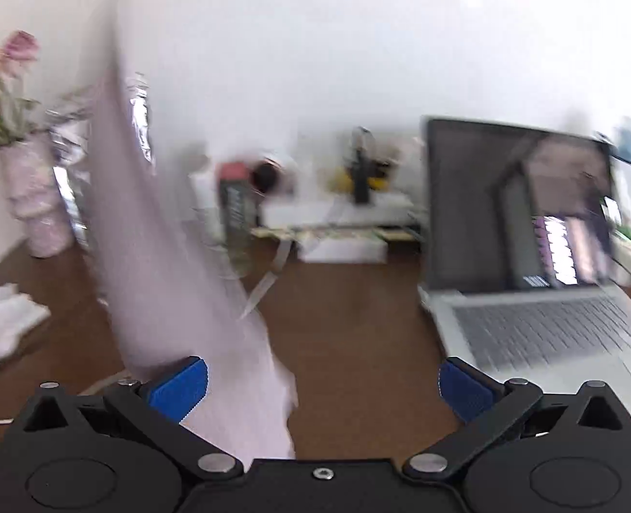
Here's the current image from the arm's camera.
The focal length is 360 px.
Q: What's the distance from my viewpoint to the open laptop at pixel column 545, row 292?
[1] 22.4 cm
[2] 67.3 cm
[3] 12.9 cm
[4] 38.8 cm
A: [4]
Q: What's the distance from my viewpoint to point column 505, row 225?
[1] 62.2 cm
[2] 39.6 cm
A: [2]
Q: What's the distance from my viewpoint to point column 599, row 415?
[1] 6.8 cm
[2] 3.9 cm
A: [1]
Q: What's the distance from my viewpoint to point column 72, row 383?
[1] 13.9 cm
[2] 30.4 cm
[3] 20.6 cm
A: [2]
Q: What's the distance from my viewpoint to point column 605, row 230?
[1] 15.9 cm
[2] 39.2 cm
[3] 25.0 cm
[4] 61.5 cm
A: [2]
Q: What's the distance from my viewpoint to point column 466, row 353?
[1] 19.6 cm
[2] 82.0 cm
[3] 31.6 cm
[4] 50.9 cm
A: [3]
